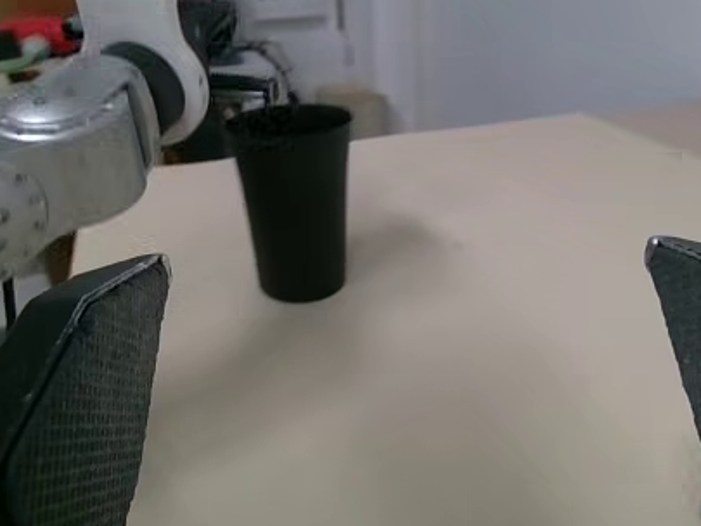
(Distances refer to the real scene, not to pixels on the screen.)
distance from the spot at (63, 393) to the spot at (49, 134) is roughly 21 cm
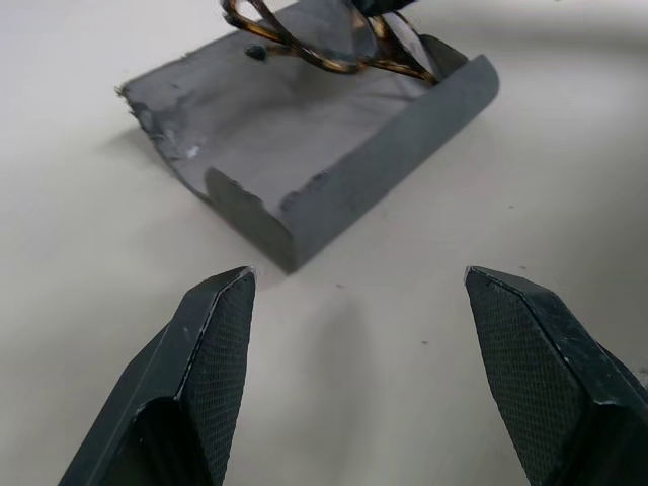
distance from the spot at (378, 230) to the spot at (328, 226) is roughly 3 cm
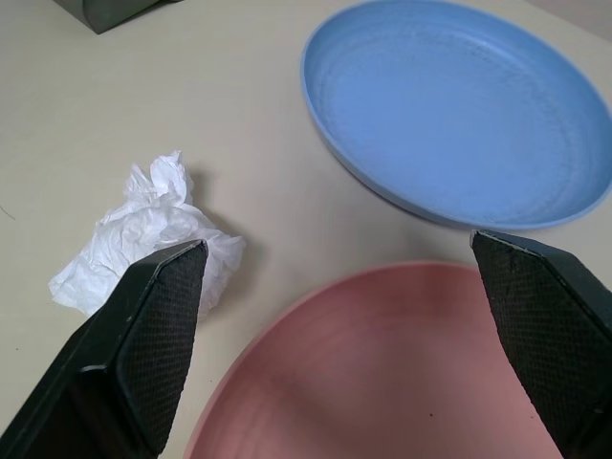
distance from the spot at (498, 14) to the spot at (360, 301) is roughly 32 cm
